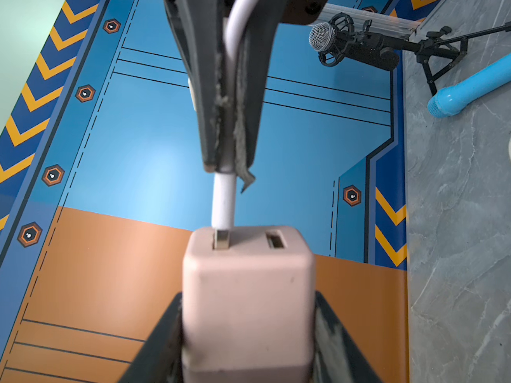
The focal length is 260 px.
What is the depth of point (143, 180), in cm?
58.5
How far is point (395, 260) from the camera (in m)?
0.578
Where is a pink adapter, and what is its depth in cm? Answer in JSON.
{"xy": [248, 292], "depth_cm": 7.3}
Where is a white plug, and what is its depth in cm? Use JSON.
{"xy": [221, 207], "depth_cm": 8.1}
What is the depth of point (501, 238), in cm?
36.3
